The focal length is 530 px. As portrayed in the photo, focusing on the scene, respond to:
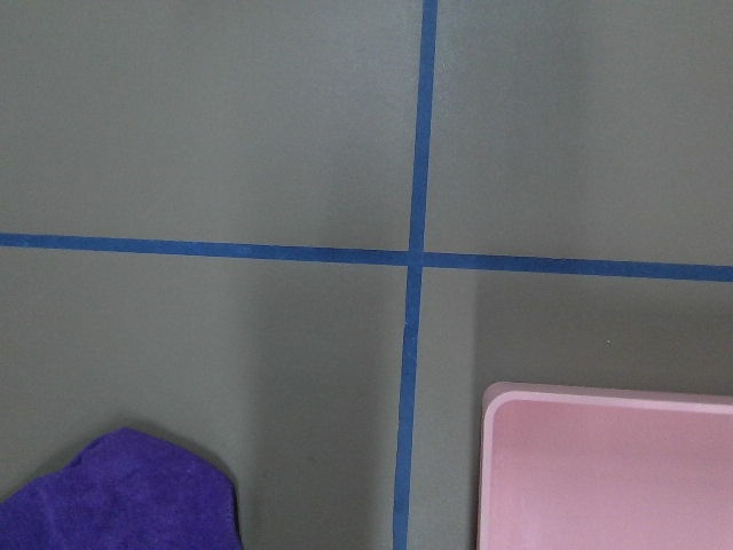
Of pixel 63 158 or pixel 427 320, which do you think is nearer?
pixel 427 320

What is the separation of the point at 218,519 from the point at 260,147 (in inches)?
10.22

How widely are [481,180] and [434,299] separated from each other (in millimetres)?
87

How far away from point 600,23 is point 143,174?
1.105 ft

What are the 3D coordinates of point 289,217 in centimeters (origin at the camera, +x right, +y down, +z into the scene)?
(-5.5, -4.0, 37.3)

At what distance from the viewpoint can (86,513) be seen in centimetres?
35.9

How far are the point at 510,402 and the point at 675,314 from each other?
120 mm

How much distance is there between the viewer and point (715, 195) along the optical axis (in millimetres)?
341

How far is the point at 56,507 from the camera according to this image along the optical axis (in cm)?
35.8

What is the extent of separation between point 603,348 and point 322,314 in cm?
18.6

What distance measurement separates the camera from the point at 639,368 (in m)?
0.34

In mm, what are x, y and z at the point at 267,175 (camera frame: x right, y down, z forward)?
(-72, -69, 377)

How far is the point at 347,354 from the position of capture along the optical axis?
0.36m

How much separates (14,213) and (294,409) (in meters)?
0.26

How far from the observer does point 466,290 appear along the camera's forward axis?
35.6 cm

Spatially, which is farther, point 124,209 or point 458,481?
point 124,209

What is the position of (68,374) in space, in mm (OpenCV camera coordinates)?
(-219, 74, 387)

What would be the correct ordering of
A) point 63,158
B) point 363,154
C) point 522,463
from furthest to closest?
point 63,158, point 363,154, point 522,463

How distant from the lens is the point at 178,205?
0.38 meters

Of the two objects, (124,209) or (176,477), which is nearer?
(176,477)

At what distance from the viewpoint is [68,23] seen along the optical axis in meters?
0.40

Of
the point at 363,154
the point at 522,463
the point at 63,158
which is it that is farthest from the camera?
the point at 63,158

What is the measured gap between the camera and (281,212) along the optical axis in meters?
0.37
